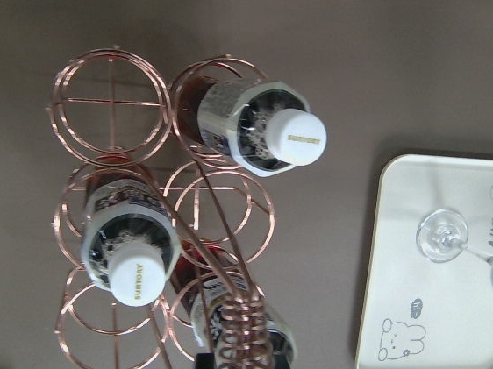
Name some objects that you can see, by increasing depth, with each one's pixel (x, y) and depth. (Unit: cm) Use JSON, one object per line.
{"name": "plastic bottle", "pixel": [267, 128], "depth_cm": 26.3}
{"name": "copper wire bottle rack", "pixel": [110, 109], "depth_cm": 44.6}
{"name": "clear wine glass", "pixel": [441, 237], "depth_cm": 51.7}
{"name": "white tray", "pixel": [419, 312], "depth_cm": 53.1}

